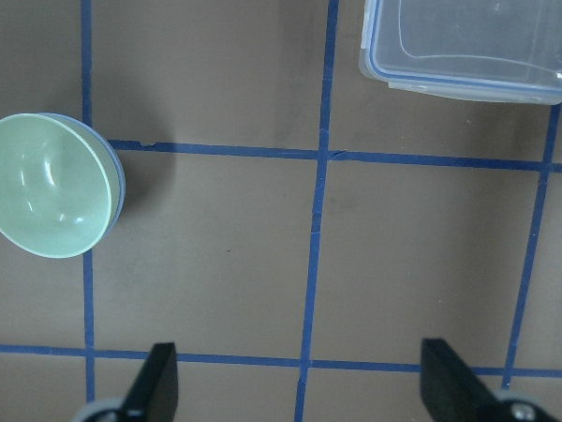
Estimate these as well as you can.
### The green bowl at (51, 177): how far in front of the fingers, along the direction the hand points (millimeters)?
296 millimeters

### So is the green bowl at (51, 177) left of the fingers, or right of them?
Left

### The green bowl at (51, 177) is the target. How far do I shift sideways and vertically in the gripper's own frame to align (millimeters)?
233 millimeters left and 45 millimeters up

